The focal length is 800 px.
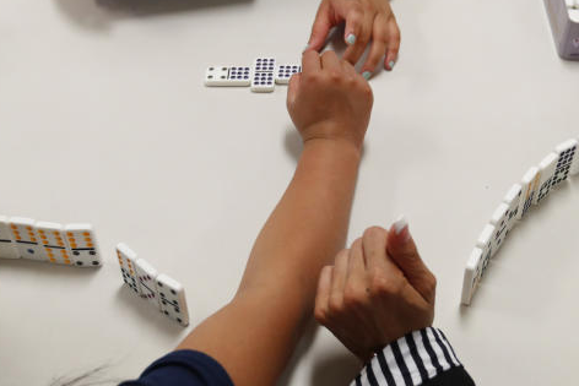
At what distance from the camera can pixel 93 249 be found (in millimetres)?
807

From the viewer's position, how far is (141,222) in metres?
0.86

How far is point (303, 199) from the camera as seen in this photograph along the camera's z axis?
2.74 feet

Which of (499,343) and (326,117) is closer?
(499,343)

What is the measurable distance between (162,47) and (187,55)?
0.04 meters

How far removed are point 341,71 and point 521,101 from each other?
0.23 meters

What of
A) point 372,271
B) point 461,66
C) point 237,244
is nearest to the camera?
point 372,271

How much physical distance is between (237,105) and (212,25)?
0.17 metres

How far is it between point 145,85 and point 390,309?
0.48m

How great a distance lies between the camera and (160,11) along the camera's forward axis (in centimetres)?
113

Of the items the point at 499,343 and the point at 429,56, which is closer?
the point at 499,343

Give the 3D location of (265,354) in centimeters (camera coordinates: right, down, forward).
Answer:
(-2, 14, 70)

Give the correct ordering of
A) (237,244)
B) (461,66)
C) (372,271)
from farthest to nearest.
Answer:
1. (461,66)
2. (237,244)
3. (372,271)

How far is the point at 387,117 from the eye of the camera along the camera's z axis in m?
0.96

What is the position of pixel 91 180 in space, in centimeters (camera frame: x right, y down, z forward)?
(-22, -1, 91)

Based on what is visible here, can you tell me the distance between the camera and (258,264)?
0.78m

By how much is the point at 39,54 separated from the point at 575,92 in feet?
2.28

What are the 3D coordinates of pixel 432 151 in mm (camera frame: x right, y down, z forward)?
(166, -48, 921)

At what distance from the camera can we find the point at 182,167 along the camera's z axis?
0.91 metres

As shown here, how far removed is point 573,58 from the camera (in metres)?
1.03

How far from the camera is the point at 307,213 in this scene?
820 millimetres

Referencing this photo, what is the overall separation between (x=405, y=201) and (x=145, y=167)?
30 cm

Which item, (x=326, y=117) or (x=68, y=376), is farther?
(x=326, y=117)
